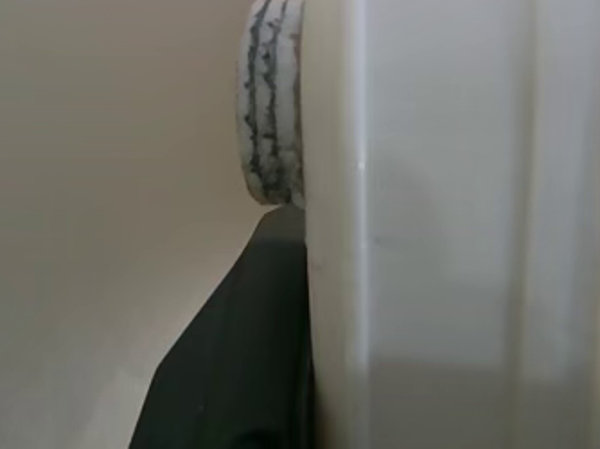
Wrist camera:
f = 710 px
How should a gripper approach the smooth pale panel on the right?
Gently, without scraping it
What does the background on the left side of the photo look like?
A plain beige-grey surface
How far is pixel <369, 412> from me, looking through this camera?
62 mm
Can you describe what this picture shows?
A close-up of a smooth off-white panel on the right, with a white rounded piece marked by dark jagged lines and a black angular part beside it, against a plain beige-grey background.
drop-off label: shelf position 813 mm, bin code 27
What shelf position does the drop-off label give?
The label gives a shelf position of 813 mm.
